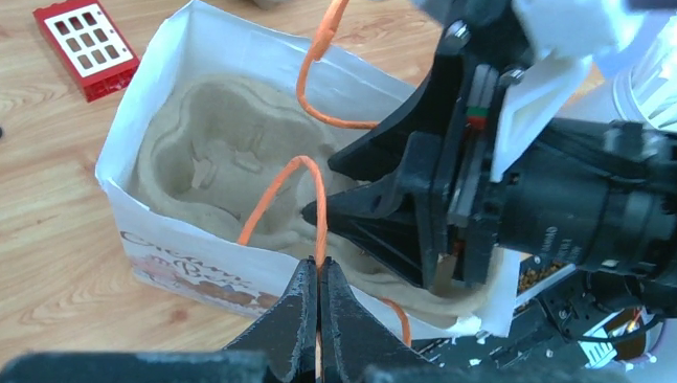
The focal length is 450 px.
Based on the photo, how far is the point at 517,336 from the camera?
0.549 m

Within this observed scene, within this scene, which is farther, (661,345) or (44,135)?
(661,345)

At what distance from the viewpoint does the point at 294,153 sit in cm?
28.7

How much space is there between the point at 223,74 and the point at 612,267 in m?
0.218

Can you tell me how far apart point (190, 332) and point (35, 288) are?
0.145 meters

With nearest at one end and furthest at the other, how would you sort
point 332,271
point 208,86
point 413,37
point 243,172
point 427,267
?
point 332,271, point 427,267, point 208,86, point 243,172, point 413,37

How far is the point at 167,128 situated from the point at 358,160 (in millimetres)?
104

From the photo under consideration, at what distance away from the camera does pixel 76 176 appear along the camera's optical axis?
44.1cm

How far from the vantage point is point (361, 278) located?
0.820 feet

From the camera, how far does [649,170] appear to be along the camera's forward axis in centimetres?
15.7

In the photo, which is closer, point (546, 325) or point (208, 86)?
point (208, 86)

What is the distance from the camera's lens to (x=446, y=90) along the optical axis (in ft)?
0.614

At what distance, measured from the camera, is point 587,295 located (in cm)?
59.2

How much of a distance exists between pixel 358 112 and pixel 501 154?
0.545ft

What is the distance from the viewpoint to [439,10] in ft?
0.408

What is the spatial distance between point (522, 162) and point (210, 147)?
185 mm

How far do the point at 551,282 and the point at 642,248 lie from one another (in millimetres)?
477

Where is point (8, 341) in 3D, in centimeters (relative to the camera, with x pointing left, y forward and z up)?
(28.7, 37.4, -13.0)

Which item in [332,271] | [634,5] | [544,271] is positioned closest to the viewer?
[634,5]

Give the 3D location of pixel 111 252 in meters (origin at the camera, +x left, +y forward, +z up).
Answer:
(0.220, 0.428, -0.059)

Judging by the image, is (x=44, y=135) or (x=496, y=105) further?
(x=44, y=135)

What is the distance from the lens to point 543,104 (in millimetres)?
125

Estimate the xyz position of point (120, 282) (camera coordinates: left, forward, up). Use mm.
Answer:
(209, 421, -86)
